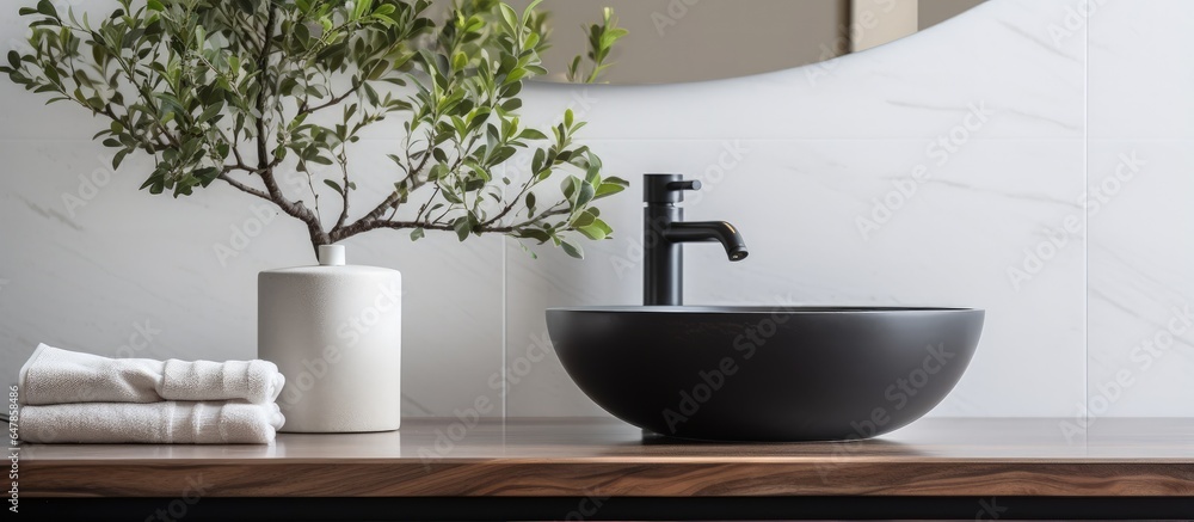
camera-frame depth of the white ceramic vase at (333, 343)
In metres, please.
1.55 metres
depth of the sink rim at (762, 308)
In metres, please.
1.73 metres
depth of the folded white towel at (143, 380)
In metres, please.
1.45 metres
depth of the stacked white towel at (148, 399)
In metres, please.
1.46 metres
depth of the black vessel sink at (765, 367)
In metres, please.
1.40 metres
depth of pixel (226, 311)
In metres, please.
1.79 metres
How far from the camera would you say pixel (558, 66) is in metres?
1.79 metres
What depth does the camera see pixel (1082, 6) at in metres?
1.80 metres
